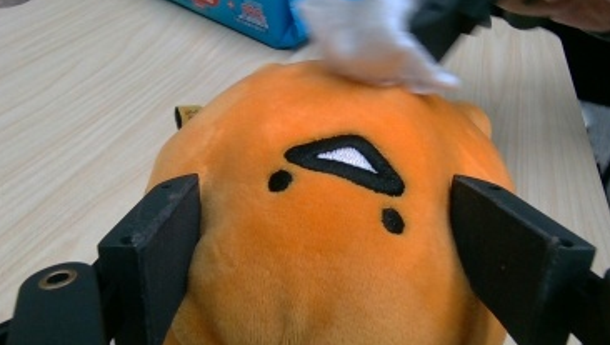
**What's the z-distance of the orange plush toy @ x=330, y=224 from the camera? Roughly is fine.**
8 cm

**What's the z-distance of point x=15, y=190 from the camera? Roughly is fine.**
18 cm

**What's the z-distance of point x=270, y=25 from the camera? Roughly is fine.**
30 cm

